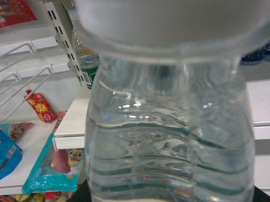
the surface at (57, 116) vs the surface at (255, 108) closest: surface at (255, 108)
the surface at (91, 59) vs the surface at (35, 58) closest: surface at (91, 59)
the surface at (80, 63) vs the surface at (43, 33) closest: surface at (80, 63)
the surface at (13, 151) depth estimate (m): 0.65
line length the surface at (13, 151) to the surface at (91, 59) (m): 0.56
